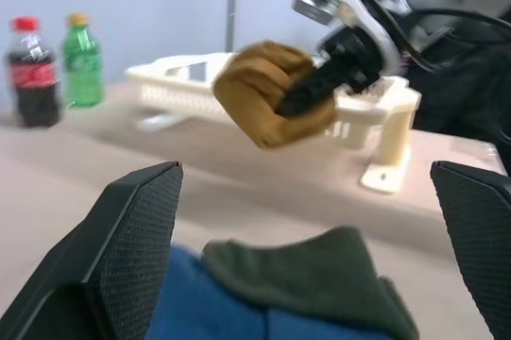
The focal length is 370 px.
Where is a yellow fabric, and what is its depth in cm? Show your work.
Pixel: (259, 76)
Edge pixels: (237, 124), (313, 67)
Span in the image = √((313 − 237)² + (124 − 67)²) = 95 px
Physical span ≈ 8.3 cm
Depth = focal length × physical span / span in the image = 370 × 8.3 / 95 = 32.3 cm
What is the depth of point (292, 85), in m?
0.316
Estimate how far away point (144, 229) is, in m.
0.075
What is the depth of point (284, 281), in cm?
26.0
